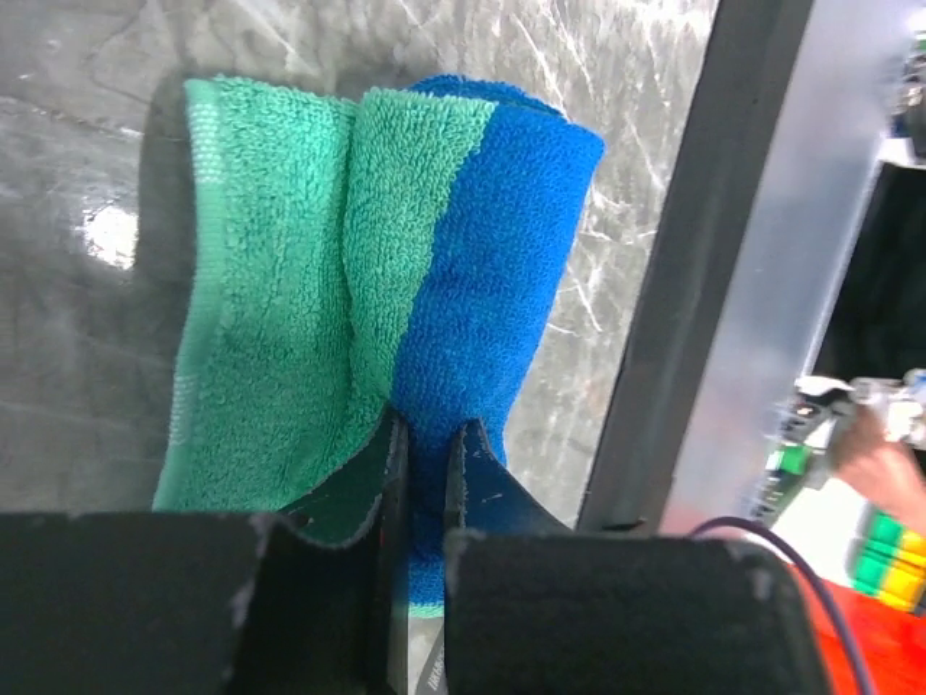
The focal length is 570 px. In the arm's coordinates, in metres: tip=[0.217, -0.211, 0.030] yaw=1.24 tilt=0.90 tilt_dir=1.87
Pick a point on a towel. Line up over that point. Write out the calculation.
Towel: pixel (394, 232)
Where the gripper would land: (377, 386)
Gap right in the picture ~ -0.014 m, ignoring height (the point only appears right of the landing spot because of the viewpoint)
Gap up in the picture ~ 0.051 m
Picture right, in the arm's axes = (cos(yaw), sin(yaw)) = (cos(1.24), sin(1.24)) = (0.325, 0.946)
Picture up, in the arm's axes = (-sin(yaw), cos(yaw)) = (-0.946, 0.325)
Move = gap right * picture right + gap up * picture up = -0.014 * (0.325, 0.946) + 0.051 * (-0.946, 0.325) = (-0.053, 0.003) m
New position = tip + move = (0.217, -0.211) + (-0.053, 0.003) = (0.164, -0.208) m
Distance to move = sqrt((-0.053)**2 + 0.003**2) = 0.053 m
Lined up already (within 0.02 m)? 0.053 >= 0.02, so no
